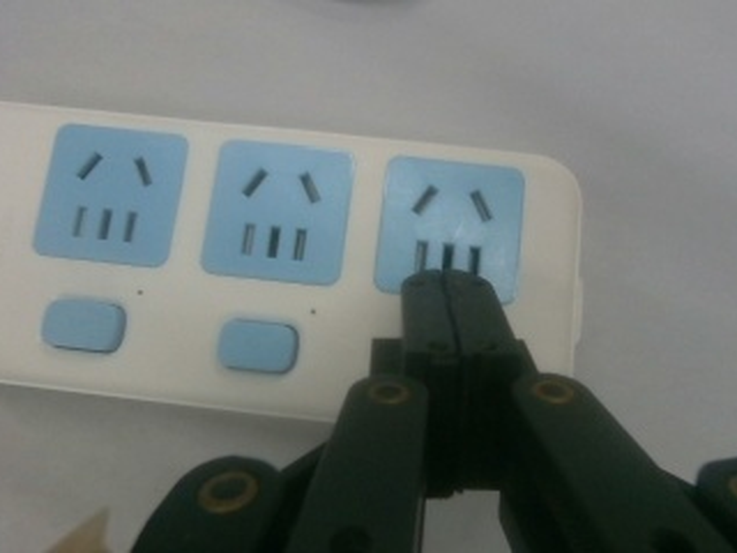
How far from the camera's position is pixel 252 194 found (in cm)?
12.5

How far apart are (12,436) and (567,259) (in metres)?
0.162

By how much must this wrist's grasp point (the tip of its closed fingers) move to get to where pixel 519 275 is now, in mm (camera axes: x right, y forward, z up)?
(21, 7, 7)

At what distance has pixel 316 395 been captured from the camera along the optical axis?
0.117 m

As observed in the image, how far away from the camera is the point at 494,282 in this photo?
119 millimetres

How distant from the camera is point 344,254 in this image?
121 millimetres

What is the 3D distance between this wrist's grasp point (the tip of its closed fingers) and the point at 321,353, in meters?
0.030

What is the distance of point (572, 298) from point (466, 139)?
0.064 metres

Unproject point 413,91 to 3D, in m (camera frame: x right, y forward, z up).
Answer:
(0.014, 0.158, 0.059)

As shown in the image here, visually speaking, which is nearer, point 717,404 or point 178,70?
point 717,404

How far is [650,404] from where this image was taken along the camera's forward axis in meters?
0.140

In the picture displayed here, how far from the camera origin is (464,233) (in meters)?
0.121

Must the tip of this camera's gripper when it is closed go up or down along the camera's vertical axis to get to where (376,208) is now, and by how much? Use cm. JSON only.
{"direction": "up", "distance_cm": 2.3}

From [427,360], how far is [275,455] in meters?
0.085

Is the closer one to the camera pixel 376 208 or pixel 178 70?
pixel 376 208

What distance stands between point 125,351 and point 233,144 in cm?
5.7

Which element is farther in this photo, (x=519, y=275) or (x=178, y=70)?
(x=178, y=70)

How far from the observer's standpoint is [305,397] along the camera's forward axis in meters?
0.117

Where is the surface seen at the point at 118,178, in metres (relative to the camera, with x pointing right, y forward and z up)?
(-0.062, 0.128, 0.024)

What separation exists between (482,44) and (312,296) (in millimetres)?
102

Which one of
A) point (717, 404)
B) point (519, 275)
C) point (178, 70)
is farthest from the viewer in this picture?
point (178, 70)

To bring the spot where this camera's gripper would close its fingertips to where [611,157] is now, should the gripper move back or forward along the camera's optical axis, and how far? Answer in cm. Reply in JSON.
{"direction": "forward", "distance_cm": 4.0}

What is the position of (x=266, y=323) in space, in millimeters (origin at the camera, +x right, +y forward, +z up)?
(-24, 119, -11)

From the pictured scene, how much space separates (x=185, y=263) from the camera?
12.3 cm

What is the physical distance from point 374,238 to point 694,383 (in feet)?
0.341

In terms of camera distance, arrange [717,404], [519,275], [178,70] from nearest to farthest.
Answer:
[519,275] → [717,404] → [178,70]

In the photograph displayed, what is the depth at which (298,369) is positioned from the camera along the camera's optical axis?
4.65 inches
